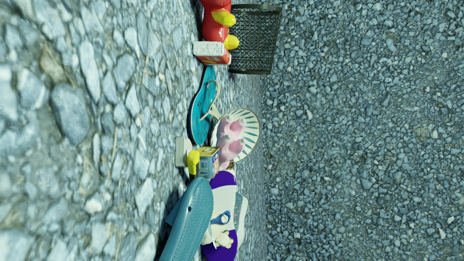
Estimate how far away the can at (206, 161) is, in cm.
79.2
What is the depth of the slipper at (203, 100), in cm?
85.5
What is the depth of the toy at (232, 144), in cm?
88.1
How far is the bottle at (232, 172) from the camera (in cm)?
96.1
